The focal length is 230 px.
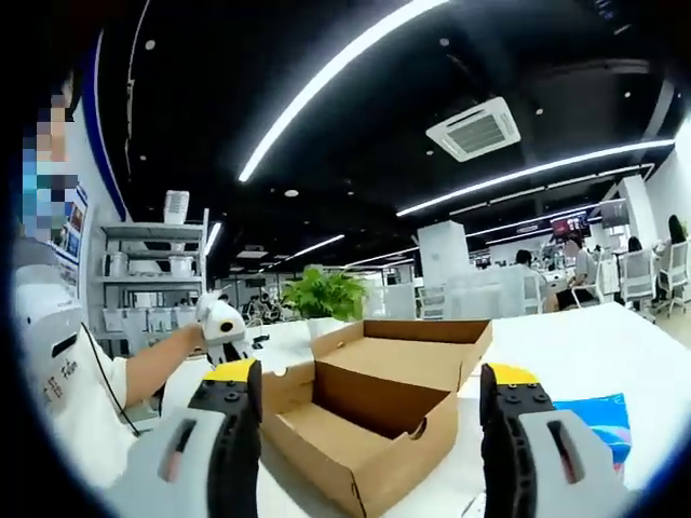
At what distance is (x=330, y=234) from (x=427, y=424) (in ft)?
17.298

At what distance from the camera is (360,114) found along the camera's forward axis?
2.039m

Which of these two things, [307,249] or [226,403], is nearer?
[226,403]

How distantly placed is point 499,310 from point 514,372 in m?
1.086

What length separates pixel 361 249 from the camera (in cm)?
561.5

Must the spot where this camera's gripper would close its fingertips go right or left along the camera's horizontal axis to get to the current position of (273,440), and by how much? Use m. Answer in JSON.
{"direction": "left", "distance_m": 0.137}

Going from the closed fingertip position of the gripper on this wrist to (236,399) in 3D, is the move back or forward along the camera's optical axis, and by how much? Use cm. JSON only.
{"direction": "back", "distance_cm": 6.4}

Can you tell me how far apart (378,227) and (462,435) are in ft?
15.696

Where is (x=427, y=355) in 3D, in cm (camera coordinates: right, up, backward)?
(10.4, -15.0, -34.0)

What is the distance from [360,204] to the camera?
4.286 meters

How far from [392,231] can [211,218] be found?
388.5 cm

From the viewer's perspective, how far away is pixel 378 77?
1.540m

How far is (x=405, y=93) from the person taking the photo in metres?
1.747

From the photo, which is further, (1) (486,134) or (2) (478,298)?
(1) (486,134)

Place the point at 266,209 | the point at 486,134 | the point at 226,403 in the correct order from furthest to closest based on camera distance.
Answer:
the point at 266,209, the point at 486,134, the point at 226,403

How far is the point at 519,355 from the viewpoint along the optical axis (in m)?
0.437

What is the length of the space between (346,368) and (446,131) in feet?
8.308

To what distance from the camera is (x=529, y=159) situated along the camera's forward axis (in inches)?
104.69

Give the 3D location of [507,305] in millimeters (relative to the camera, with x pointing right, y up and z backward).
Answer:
(700, -206, -929)

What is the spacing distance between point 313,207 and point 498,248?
15.137ft

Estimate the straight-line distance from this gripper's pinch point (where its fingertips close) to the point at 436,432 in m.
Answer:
0.138

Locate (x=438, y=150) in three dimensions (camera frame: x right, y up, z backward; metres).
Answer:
(1.027, 1.535, -2.702)

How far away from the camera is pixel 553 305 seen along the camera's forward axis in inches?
75.43

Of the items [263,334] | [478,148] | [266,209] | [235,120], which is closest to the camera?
[263,334]

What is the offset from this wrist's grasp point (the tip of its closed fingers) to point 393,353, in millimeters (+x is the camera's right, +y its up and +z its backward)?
(43, -105, -255)

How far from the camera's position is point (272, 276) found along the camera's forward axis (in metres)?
5.526

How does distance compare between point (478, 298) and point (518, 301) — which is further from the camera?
point (478, 298)
